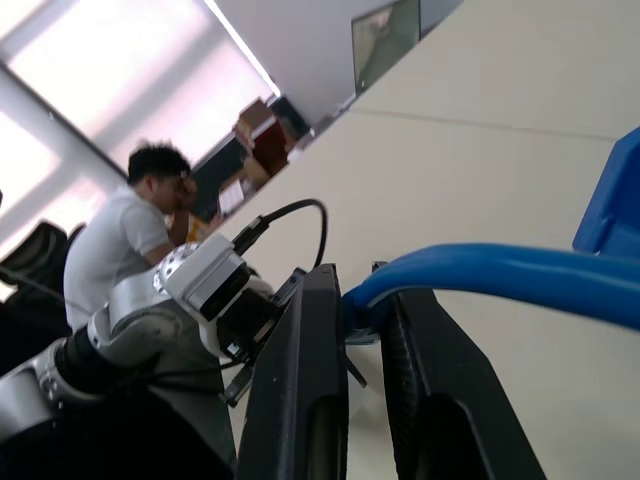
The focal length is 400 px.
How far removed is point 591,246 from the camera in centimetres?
18.9

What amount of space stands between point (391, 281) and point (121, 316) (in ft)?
0.936

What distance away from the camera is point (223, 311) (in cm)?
25.3

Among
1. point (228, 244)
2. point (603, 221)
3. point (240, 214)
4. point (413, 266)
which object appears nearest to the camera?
point (413, 266)

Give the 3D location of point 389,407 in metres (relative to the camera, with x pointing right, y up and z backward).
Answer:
(0.014, -0.032, -0.074)

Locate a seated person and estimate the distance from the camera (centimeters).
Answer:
[131, 229], 96.1 centimeters

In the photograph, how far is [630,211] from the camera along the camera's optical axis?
0.595 feet

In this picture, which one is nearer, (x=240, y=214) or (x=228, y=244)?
(x=228, y=244)

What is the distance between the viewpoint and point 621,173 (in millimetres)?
176

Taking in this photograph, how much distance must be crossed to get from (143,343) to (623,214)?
31.9 centimetres

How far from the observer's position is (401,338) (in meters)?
0.069

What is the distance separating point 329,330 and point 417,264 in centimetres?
2.0

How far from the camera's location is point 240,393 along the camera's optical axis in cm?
26.7

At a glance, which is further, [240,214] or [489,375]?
[240,214]

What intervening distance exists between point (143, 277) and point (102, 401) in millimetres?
117

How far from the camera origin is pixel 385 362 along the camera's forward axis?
0.257 ft

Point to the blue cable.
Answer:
(471,273)

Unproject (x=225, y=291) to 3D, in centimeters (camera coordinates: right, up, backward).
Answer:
(-5.6, -3.2, -24.7)

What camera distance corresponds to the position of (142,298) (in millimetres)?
303
